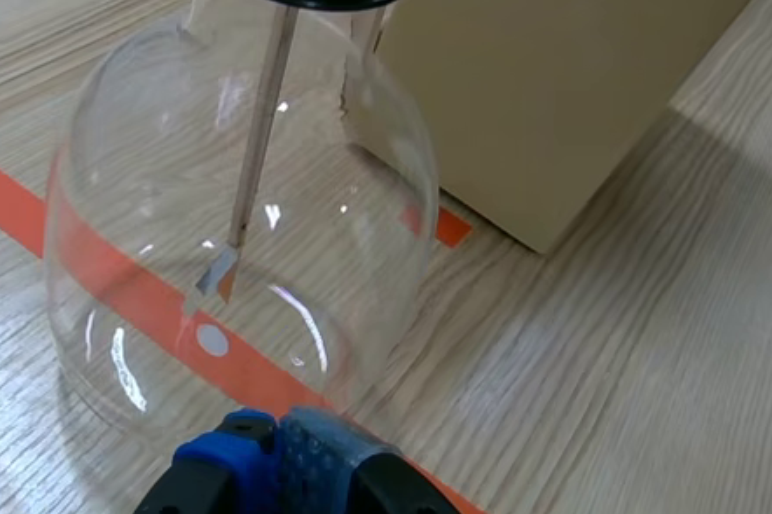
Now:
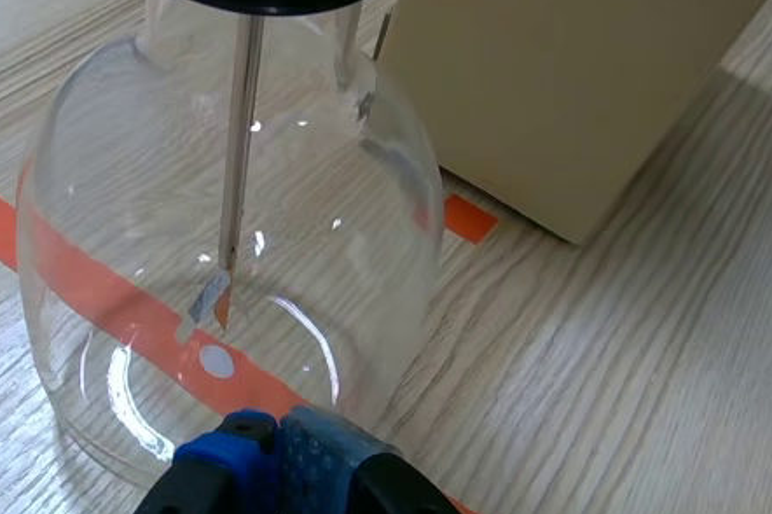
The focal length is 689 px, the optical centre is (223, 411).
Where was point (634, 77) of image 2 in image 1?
[600, 103]
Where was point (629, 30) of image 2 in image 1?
[597, 60]
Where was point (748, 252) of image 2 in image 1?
[690, 271]
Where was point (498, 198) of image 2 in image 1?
[472, 207]
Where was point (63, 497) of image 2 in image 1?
[67, 454]
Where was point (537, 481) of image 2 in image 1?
[501, 461]
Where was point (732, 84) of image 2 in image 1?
[680, 122]
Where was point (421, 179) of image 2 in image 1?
[421, 173]
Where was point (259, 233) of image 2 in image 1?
[273, 207]
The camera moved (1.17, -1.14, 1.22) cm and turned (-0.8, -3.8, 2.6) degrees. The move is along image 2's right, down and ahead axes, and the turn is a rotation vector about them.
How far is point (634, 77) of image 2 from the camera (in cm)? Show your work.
Match in image 1: (600, 103)
Lens distortion: small
Corrected for the turn = (600, 103) rotated by (0.8, 3.8, -2.6) degrees = (649, 60)
Shift in y = 60 − 77 = -17 px
Pixels from centre = 60 − 411 = -351 px
Depth = (focal length × move down − pixels from centre × move ahead) / shift = (689 × (-1.14) − (-351) × 1.22) / (-17) = (-785.46 − (-428.22)) / (-17) = -357.24 / (-17) = 21.0 cm
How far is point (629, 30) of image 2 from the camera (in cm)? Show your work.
Match in image 1: (597, 60)
Lens distortion: small
Corrected for the turn = (597, 60) rotated by (0.8, 3.8, -2.6) degrees = (644, 15)
Shift in x = 644 − 629 = 15 px
Pixels from centre = 644 − 223 = 421 px
Depth = (focal length × move right − pixels from centre × move ahead) / shift = (689 × 1.17 − 421 × 1.22) / 15 = (806.13 − 513.62) / 15 = 292.51 / 15 = 19.5 cm
